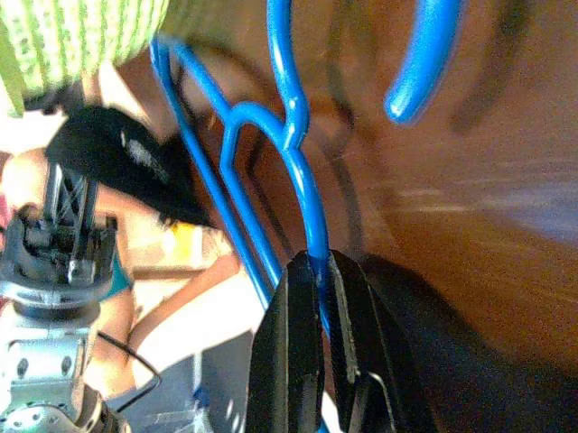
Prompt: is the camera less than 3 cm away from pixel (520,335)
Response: no

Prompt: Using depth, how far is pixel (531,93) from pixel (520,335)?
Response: ~4.8 cm

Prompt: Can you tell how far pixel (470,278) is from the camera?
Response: ~8.2 cm

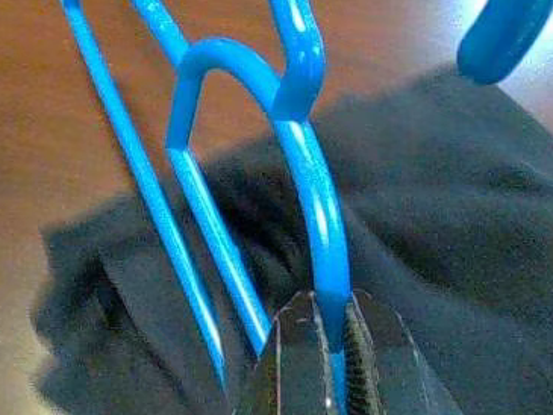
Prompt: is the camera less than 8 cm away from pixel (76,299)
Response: no

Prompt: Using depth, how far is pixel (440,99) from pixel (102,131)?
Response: ~13.5 cm

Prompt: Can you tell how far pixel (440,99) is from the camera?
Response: ~25.2 cm

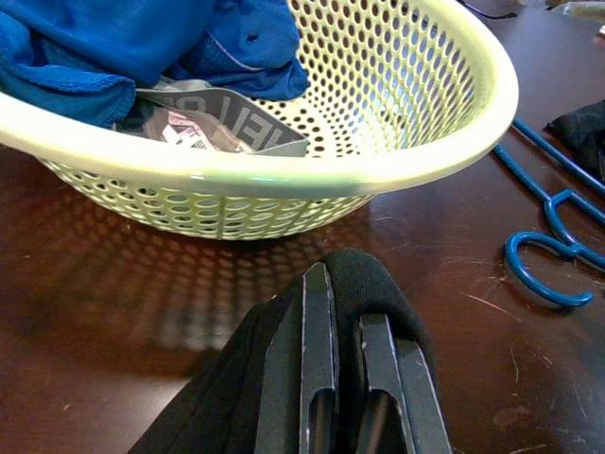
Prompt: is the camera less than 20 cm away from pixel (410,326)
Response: yes

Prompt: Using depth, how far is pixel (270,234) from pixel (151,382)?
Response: ~8.3 cm

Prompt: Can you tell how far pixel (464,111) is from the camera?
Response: ~18.8 cm

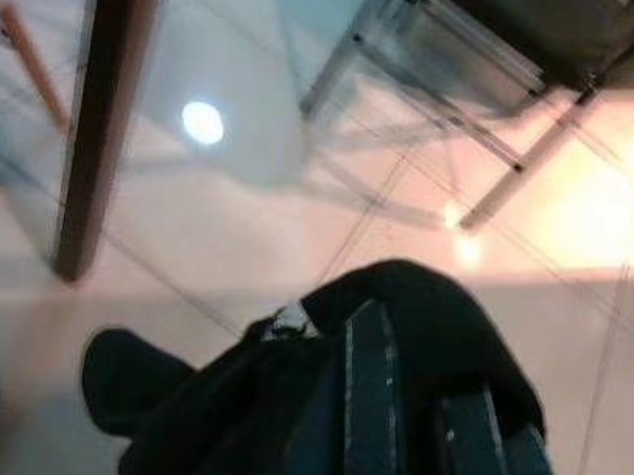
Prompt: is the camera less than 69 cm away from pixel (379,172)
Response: no

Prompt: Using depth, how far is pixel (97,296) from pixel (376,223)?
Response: ~52.8 cm

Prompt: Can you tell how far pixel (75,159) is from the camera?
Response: ~64.1 cm

